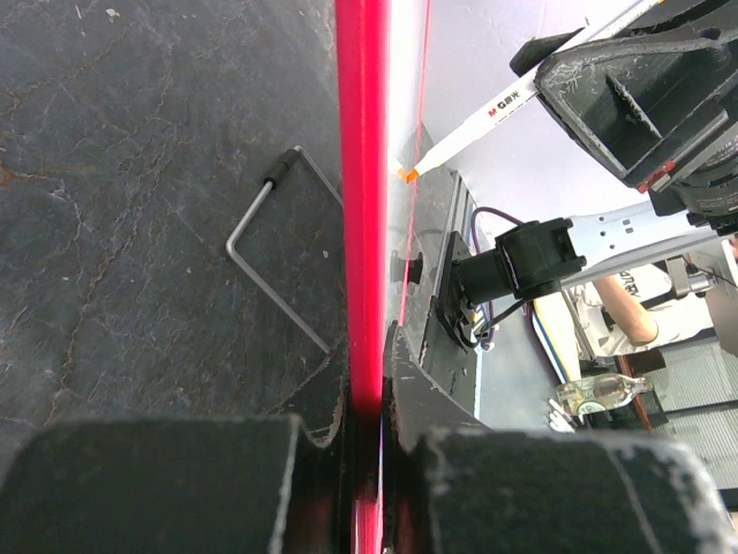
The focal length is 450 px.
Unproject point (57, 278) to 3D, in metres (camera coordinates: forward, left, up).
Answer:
(0.185, 0.132, 0.000)

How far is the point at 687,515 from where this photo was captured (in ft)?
0.100

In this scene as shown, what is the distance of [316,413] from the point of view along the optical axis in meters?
0.084

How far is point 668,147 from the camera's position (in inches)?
8.46

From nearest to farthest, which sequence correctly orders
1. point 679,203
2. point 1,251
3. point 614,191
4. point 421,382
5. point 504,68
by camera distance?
point 421,382 < point 1,251 < point 679,203 < point 504,68 < point 614,191

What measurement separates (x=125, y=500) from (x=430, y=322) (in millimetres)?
478

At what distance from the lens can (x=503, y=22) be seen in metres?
0.684

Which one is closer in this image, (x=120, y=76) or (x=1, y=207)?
(x=1, y=207)

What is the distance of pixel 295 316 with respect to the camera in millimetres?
305

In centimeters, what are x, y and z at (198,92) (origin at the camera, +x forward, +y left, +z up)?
(29.7, 11.7, 12.2)

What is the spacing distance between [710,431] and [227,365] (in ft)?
10.152

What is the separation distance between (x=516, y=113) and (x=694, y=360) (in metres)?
2.630

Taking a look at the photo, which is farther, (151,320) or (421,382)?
(151,320)

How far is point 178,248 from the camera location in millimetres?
242

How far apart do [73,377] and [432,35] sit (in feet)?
2.335

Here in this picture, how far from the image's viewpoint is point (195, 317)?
0.238 meters

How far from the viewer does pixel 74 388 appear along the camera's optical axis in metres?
0.178

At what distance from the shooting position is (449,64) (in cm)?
73.2

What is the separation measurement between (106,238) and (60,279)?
31mm

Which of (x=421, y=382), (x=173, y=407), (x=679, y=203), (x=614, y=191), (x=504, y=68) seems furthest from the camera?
(x=614, y=191)

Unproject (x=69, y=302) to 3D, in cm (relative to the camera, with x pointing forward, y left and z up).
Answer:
(18.6, 12.8, -1.0)

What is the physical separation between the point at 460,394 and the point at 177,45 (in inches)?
16.30

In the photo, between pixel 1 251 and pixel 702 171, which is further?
pixel 702 171
